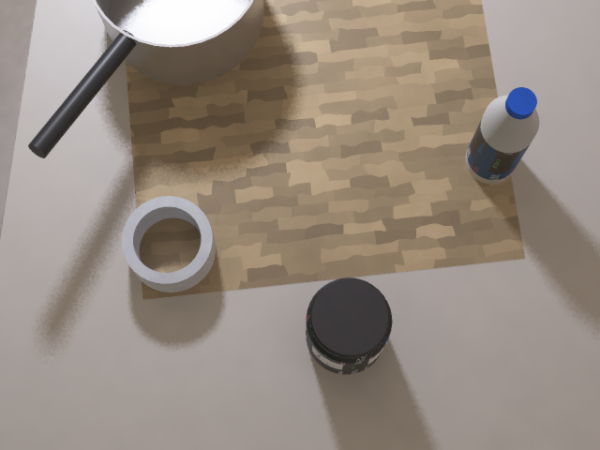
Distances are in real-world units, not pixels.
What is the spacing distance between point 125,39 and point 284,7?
0.23 metres

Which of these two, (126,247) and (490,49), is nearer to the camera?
(126,247)

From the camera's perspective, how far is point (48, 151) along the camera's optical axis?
1.11m

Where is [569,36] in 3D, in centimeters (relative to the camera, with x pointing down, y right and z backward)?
(-23.1, 32.9, -129.0)

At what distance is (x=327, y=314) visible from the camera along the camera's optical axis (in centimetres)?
107.9

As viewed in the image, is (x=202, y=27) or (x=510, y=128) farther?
(x=202, y=27)

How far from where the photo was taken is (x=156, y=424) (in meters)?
1.17

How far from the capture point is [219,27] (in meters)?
1.29

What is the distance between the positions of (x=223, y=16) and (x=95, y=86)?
0.740 feet

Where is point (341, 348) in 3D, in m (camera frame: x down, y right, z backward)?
(0.125, 0.042, -1.070)

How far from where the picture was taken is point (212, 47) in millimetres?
1188

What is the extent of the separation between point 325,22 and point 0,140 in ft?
3.23

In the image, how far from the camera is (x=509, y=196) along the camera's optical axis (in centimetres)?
123.7

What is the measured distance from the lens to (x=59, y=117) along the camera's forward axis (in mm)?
1117

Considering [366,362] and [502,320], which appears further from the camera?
[502,320]

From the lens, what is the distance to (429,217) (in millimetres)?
1230

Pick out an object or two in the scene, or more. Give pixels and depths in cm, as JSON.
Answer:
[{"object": "jar", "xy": [348, 325], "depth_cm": 107.5}]

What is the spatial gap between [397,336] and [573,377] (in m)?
0.20
